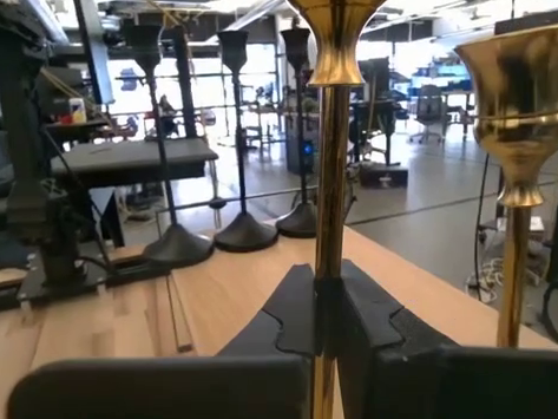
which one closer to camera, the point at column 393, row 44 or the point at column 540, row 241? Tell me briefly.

Pretty sure it's the point at column 540, row 241.

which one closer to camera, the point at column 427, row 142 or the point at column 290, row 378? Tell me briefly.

Pretty sure it's the point at column 290, row 378.

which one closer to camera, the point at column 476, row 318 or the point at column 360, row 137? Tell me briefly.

Pretty sure it's the point at column 476, row 318.

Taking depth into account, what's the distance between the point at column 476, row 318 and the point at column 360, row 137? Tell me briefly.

I'd say 4.7 meters.

